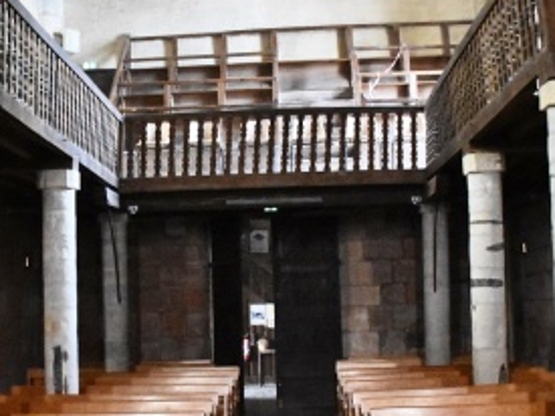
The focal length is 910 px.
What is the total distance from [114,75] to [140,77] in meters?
1.42

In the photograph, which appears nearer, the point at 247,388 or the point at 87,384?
the point at 87,384

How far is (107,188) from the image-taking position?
453 inches

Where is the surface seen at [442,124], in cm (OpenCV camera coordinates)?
(190, -96, 1063)

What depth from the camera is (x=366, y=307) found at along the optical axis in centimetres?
1479

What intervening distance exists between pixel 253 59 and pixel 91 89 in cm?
726

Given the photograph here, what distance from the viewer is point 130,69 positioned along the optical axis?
53.9 ft

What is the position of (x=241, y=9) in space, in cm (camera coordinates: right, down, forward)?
(-72, -390, 1807)

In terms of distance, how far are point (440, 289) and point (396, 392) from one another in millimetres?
5176

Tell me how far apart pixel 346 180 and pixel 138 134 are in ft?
9.20

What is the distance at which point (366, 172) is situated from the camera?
11.8 meters

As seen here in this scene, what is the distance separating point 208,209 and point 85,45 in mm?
6522

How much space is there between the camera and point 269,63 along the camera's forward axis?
16332 mm

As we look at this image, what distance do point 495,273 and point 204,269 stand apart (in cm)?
650

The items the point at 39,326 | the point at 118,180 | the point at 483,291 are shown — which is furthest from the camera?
the point at 39,326

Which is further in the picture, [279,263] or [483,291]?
[279,263]

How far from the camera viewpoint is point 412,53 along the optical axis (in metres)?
17.3

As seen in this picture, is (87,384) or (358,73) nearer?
(87,384)

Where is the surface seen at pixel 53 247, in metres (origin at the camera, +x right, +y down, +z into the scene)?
(-2.37, 0.42, 9.54)

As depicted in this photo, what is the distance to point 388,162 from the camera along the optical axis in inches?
469

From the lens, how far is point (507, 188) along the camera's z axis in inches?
514

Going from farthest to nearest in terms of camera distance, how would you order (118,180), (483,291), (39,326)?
(39,326) > (118,180) > (483,291)

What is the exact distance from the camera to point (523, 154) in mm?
9996
